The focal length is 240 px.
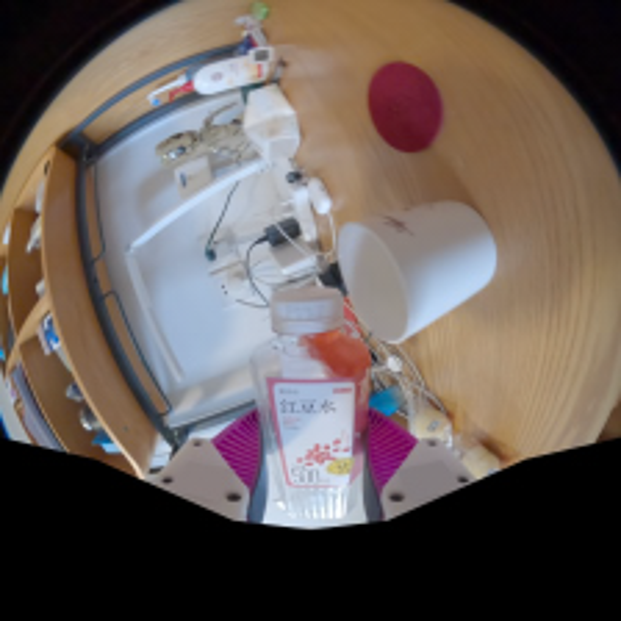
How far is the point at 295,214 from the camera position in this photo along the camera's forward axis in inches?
17.25

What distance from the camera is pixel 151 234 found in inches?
16.11

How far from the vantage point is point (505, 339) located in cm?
13.7

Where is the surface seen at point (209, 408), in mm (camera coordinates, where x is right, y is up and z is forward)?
(-272, -264, 566)

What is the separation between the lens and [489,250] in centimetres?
12.1

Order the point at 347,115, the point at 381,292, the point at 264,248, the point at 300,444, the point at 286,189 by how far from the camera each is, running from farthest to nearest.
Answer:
the point at 264,248 > the point at 286,189 > the point at 347,115 > the point at 381,292 > the point at 300,444

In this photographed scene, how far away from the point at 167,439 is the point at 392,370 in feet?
1.641

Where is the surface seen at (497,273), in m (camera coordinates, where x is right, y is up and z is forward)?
(0.129, 0.025, 0.129)

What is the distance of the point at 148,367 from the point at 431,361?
0.497 m

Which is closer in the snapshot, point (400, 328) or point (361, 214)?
point (400, 328)

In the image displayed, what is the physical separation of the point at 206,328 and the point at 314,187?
1.293 feet

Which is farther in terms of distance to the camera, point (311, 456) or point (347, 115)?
point (347, 115)

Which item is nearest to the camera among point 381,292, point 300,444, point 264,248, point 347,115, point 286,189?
point 300,444

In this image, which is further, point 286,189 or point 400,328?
point 286,189

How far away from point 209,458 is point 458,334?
216 mm

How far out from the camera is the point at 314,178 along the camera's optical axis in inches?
13.29

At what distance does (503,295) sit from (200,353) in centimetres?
58.5

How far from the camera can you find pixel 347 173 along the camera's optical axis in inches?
10.23

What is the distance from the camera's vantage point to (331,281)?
367mm

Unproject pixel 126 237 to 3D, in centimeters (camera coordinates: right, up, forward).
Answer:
(-46.0, 18.0, 44.7)

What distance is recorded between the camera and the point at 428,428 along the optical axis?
0.241m

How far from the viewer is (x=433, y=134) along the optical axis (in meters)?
0.120

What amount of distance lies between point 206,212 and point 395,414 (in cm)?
57.0
